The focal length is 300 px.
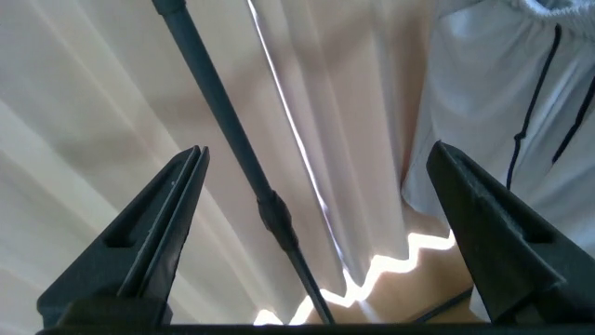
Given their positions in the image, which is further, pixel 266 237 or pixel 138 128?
pixel 266 237

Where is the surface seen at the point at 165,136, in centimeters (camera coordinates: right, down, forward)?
(-21.8, -5.3, 50.4)

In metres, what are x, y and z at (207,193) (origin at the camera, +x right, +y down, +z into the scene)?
(-0.173, 0.051, 0.599)

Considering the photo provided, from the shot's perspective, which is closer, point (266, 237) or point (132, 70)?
point (132, 70)

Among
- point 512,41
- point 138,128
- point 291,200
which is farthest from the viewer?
point 291,200

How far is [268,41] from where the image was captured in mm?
457

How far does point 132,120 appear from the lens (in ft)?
1.542

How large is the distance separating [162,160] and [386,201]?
20.96 inches

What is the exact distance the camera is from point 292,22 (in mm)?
455

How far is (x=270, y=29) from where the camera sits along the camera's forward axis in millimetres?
448

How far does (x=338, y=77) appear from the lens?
529 mm

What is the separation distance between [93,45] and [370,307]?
1.008 metres

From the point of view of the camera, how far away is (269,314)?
941mm

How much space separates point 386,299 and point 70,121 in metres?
0.980

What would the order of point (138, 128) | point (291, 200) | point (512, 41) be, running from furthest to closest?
point (291, 200) > point (138, 128) > point (512, 41)

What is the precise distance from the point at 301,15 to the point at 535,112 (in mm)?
336

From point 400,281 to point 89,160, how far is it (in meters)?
0.956

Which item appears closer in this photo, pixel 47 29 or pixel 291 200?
pixel 47 29

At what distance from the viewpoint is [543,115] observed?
34.2cm

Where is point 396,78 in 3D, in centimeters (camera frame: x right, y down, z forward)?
(20.7, -18.0, 60.6)

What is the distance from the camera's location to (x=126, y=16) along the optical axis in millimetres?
399

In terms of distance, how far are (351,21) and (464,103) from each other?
217 mm

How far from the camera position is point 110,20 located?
394 millimetres
